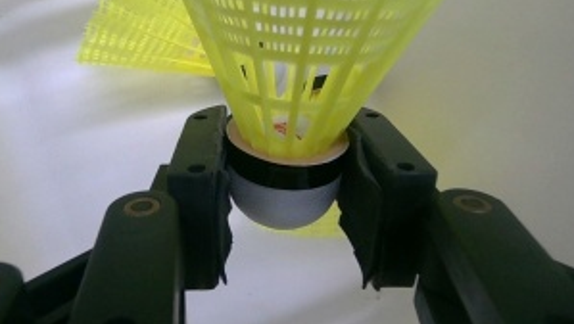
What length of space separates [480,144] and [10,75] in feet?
0.759

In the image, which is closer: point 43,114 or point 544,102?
point 43,114

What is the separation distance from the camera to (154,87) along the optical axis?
187 millimetres

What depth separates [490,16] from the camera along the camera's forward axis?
0.749ft

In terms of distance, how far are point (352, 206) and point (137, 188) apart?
0.398 ft

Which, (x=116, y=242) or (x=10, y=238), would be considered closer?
(x=116, y=242)

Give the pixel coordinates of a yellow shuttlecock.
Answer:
(298,50)

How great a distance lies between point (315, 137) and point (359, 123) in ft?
0.064

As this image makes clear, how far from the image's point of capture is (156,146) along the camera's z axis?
18.7 centimetres

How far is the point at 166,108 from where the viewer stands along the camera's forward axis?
188mm

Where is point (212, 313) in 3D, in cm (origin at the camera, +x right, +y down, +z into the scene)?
(-3.5, 7.1, 19.2)

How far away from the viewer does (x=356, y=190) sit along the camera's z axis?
0.307 feet

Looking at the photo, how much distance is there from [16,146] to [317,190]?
0.488 feet

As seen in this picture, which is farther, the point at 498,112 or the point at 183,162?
the point at 498,112

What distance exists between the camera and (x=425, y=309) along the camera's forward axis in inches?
3.25

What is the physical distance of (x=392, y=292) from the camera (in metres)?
0.212

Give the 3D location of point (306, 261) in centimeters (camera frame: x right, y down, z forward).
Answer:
(0.9, 4.8, 20.3)

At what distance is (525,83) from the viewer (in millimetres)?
233
